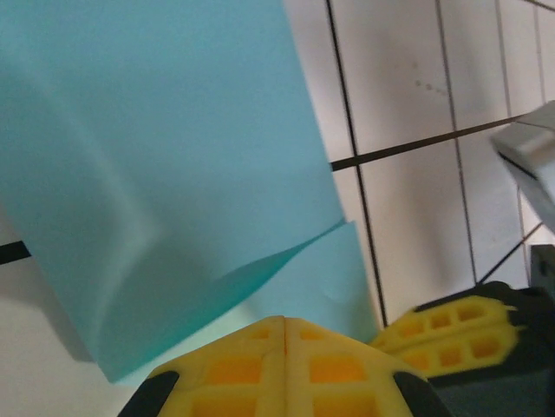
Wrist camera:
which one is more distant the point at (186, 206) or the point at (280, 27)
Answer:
The point at (280, 27)
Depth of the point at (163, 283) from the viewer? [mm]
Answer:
~96 mm
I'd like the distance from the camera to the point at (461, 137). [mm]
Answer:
~216 mm
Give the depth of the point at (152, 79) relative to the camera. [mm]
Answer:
~95 mm
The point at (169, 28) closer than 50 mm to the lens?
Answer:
No
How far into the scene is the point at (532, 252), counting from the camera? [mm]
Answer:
~152 mm
